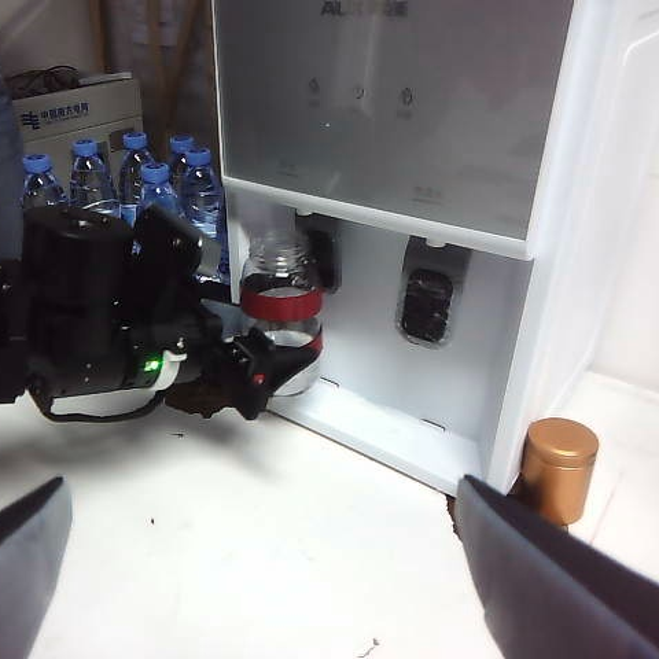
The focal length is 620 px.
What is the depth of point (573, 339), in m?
0.49
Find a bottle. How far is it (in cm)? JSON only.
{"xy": [92, 191], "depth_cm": 84.5}
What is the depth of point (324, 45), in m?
0.38
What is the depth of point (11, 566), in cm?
8.7
